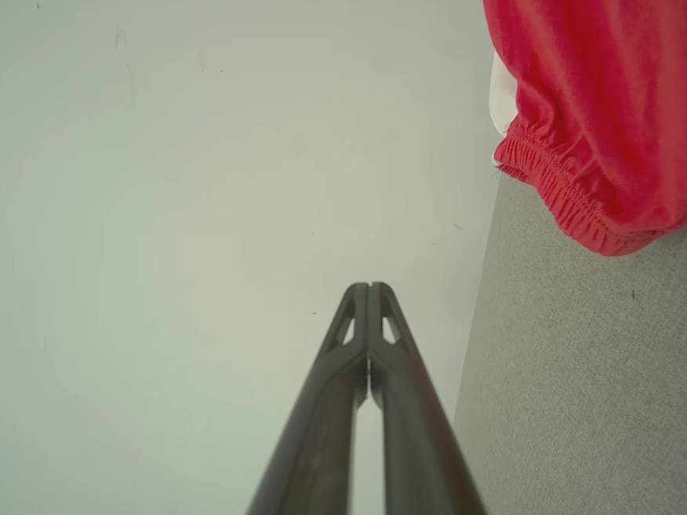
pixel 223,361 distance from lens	77.1 centimetres.
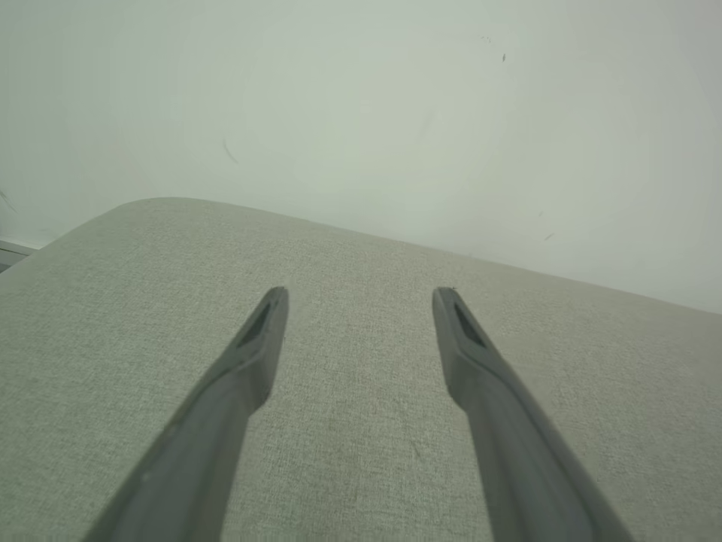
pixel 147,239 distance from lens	35.6 centimetres.
